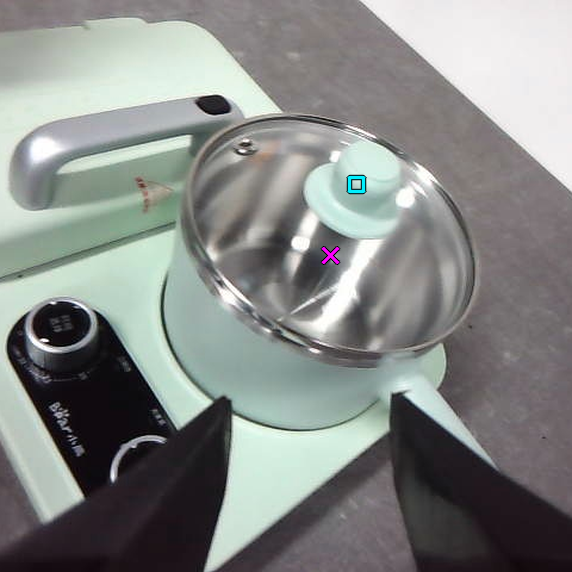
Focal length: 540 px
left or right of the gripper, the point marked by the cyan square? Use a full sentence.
Relative to the gripper, the point marked by the cyan square is on the right.

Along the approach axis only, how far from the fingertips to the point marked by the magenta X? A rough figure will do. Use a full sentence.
Projected onto the approach axis, the distance from the fingertips to the point marked by the magenta X comes to 6 inches.

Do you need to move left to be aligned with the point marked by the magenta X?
No

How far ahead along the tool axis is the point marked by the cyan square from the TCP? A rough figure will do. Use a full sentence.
In the pointing direction, the distance still to close between the jaws and the point marked by the cyan square is 5 inches.

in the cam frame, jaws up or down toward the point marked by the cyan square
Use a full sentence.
Aiming the end effector at the point marked by the cyan square requires, in the camera image, a move up.

